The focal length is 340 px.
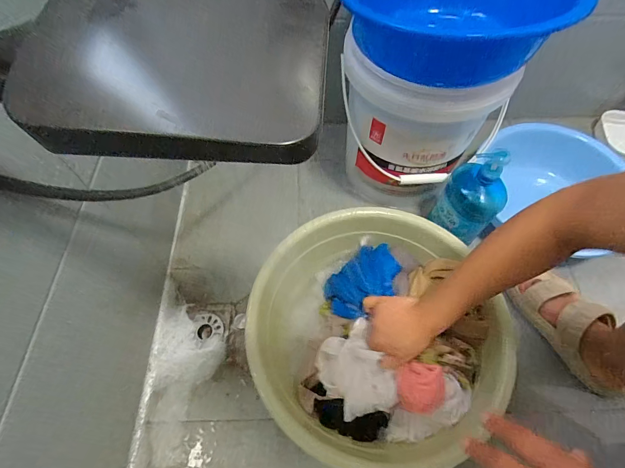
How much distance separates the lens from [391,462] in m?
0.444

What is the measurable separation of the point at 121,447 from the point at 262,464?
229 mm

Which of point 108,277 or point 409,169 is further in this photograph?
point 409,169

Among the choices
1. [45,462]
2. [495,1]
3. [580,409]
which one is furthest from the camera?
[580,409]

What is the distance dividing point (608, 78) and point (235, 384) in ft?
3.640

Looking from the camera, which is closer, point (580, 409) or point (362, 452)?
point (362, 452)

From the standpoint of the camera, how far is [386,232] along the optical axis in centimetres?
62.8

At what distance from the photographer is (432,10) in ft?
1.976

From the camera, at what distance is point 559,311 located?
24.38 inches

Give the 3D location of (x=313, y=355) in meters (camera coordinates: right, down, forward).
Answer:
(0.001, 0.206, 0.568)

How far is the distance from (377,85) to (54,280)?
20.50 inches

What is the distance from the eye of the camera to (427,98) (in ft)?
1.654

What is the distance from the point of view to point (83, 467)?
459 mm

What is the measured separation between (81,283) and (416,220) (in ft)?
1.733

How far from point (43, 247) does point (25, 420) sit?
192mm

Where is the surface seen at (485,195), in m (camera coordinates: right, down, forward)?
(0.323, -0.072, 0.628)

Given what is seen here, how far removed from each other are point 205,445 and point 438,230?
0.549 metres

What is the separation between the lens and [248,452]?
0.578 meters

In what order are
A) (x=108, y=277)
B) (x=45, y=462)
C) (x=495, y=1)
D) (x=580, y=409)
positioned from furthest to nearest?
1. (x=580, y=409)
2. (x=495, y=1)
3. (x=108, y=277)
4. (x=45, y=462)

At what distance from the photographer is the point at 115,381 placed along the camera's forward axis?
53.1 centimetres

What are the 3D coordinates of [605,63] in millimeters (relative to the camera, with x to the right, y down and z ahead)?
(686, -398, 785)

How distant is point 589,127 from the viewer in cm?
92.2

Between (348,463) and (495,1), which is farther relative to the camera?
(495,1)
